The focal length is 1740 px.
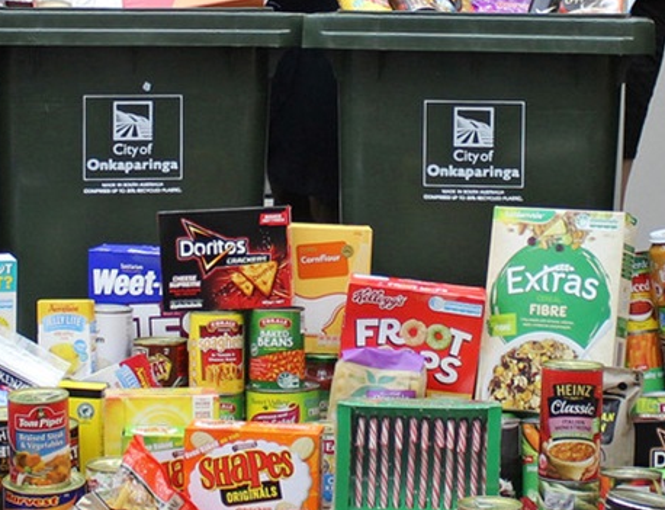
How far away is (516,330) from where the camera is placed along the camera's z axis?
114 inches

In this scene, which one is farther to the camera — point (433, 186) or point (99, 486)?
point (433, 186)

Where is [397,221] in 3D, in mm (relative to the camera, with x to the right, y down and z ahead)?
(119, -62, 3204)

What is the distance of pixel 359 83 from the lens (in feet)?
10.4

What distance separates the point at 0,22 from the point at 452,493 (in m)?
1.29

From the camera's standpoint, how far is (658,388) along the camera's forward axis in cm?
293

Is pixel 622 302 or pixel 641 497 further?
pixel 622 302

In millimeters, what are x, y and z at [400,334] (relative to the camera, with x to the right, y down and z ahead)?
(109, 128, 2810)

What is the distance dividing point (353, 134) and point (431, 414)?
87 cm

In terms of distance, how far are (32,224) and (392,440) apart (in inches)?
41.5

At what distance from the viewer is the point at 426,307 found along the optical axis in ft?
9.22

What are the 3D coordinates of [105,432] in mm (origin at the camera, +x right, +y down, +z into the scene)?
(-343, 267, 2673)

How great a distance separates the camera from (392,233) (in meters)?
3.21

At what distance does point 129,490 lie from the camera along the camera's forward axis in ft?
7.88

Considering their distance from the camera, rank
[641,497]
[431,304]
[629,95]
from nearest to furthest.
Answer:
[641,497], [431,304], [629,95]

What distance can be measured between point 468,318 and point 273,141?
1.21m

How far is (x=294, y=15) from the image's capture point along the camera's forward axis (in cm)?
321

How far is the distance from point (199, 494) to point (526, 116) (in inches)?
42.4

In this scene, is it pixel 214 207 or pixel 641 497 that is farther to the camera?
pixel 214 207

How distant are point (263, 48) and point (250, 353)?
69 centimetres

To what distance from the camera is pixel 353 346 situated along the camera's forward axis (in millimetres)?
2804

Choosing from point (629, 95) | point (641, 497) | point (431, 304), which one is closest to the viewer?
point (641, 497)

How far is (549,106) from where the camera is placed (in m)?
3.16
